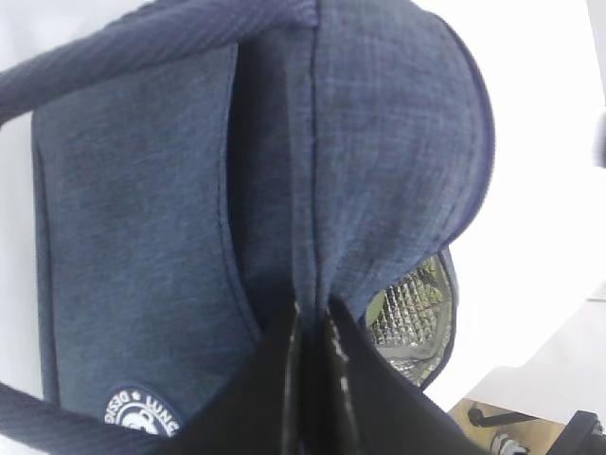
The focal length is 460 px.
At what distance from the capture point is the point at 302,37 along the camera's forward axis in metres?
0.101

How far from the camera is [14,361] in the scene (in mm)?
215

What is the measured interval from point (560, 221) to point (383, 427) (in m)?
0.601

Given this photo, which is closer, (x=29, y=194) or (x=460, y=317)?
(x=29, y=194)

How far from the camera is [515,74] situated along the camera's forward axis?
21.24 inches

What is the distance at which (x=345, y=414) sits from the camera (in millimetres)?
72

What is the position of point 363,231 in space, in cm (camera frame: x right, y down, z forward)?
(1.4, 0.5, 11.1)

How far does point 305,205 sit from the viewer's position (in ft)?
0.330

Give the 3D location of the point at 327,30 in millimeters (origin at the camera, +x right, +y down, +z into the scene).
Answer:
(5, -39, 102)

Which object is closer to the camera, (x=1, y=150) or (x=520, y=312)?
(x=1, y=150)

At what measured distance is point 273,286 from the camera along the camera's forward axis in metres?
0.112

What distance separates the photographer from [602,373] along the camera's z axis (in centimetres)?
103.3

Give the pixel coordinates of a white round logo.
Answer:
(143,417)

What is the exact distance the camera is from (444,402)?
41.7 cm

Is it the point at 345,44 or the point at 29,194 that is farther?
the point at 29,194

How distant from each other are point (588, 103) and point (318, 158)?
0.711m

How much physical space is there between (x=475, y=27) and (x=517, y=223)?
0.215 meters

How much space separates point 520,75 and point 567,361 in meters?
0.793
